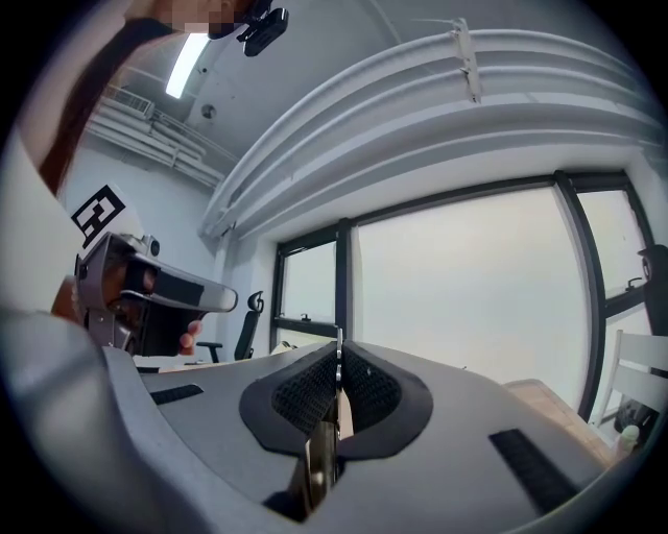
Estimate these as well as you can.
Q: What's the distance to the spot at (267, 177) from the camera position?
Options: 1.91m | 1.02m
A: 1.02m
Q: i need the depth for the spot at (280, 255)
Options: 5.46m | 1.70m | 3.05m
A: 1.70m
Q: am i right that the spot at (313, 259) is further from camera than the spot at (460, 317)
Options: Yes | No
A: Yes
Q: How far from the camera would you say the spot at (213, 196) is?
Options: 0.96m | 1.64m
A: 1.64m
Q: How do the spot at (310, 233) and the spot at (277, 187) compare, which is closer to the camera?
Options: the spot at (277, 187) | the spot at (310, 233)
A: the spot at (277, 187)
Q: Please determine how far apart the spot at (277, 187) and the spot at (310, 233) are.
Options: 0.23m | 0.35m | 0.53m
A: 0.53m
